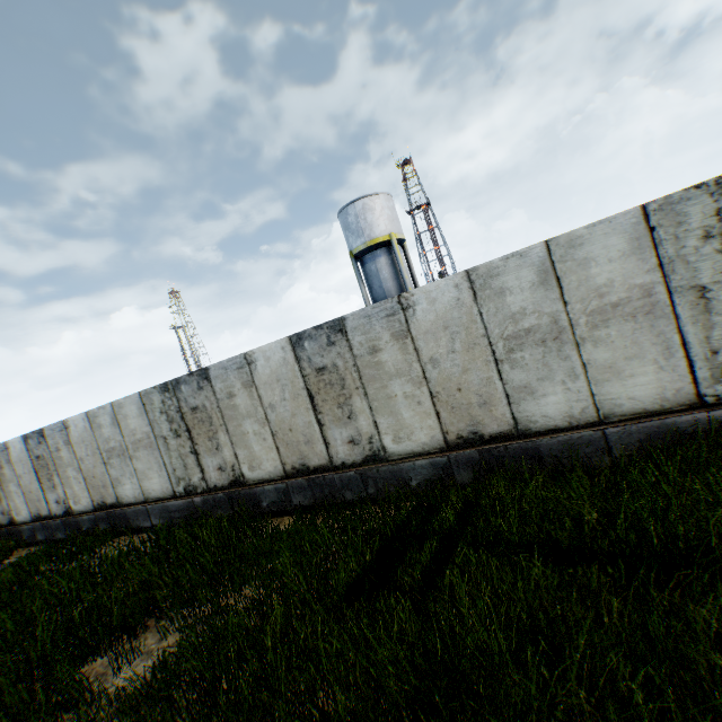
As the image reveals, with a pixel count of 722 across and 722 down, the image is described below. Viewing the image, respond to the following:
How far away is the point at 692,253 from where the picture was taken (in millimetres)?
4836

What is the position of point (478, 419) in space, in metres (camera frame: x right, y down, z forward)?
(2.04, 1.00, 6.24)

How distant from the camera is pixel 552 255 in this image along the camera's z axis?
5445 millimetres

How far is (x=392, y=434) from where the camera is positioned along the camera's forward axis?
6.90 meters

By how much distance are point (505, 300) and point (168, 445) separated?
8.67 metres

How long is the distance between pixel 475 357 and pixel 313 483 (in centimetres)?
431

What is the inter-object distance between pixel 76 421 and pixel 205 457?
195 inches

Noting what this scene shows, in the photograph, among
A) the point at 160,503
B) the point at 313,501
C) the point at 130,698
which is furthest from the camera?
the point at 160,503

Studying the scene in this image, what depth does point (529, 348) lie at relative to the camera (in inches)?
227

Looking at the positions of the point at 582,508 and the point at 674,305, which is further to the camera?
the point at 674,305

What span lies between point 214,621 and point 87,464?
27.5 ft

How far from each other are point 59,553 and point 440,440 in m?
11.0

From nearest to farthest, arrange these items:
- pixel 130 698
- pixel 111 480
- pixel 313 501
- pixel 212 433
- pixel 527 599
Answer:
pixel 527 599 < pixel 130 698 < pixel 313 501 < pixel 212 433 < pixel 111 480

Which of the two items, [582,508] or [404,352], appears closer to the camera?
[582,508]

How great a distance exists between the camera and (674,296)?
498 cm

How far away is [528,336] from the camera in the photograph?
5742mm

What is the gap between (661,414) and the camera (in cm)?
524

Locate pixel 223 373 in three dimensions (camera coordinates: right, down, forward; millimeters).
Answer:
(-3124, 296, 8227)

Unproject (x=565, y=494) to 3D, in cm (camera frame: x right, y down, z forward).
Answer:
(269, 175, 473)

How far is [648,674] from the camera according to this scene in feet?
8.28

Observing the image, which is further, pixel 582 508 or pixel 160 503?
pixel 160 503

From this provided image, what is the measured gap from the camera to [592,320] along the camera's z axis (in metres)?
5.38

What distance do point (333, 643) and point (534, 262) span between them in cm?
564
